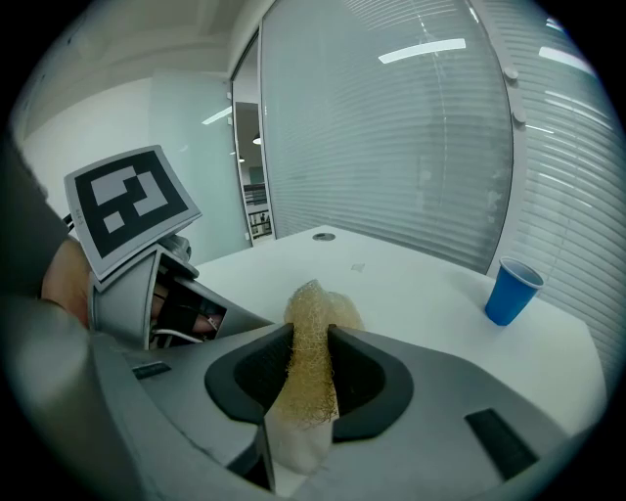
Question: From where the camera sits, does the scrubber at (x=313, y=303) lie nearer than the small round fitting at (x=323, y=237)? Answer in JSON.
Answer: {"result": true}

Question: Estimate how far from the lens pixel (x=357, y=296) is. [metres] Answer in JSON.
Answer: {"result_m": 0.202}

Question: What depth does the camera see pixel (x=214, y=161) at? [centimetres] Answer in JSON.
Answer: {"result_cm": 129.5}

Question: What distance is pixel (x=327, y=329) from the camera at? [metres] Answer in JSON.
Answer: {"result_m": 0.095}

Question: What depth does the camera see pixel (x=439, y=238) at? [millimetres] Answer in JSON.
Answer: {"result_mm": 305}

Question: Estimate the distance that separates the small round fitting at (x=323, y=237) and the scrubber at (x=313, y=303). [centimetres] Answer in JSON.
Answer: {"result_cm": 32.8}

